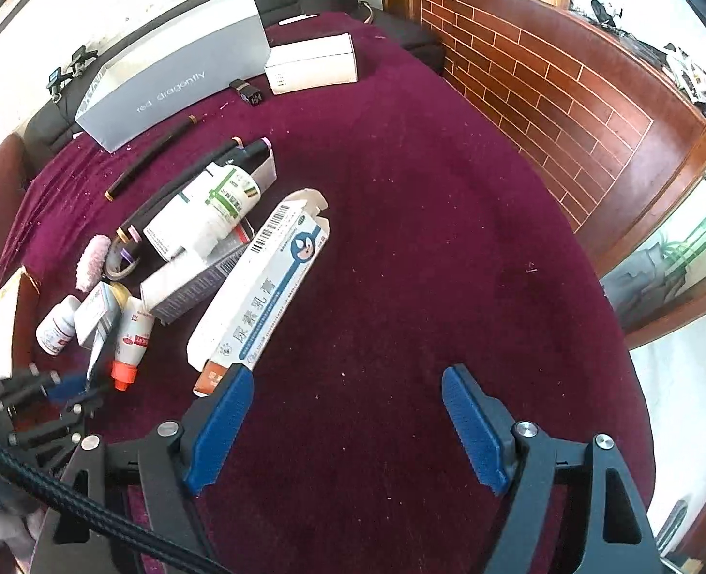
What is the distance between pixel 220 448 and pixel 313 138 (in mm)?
255

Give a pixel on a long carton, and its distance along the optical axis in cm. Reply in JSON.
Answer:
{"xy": [264, 283], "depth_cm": 17.4}

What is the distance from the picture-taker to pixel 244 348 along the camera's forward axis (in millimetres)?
170

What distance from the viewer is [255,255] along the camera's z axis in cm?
17.6

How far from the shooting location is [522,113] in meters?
0.671

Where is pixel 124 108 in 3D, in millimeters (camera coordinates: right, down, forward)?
(-305, -244, 258)

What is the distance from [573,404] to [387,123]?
0.273 m

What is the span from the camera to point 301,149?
9.65 inches

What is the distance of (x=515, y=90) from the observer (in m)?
0.638

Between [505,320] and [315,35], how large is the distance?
1.662 feet

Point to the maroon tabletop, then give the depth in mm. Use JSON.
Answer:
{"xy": [433, 264], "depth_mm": 189}

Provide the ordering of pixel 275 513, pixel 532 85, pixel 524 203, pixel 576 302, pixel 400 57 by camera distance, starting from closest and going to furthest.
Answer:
pixel 275 513 → pixel 576 302 → pixel 524 203 → pixel 400 57 → pixel 532 85

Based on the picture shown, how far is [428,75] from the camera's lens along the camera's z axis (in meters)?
0.282

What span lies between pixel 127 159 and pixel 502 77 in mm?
948

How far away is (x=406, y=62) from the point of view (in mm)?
300

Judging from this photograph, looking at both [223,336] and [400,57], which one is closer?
[223,336]

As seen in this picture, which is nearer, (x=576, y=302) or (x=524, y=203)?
(x=576, y=302)

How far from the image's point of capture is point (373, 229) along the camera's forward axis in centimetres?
20.4

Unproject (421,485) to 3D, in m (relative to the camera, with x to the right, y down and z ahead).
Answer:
(0.039, 0.111, 0.138)
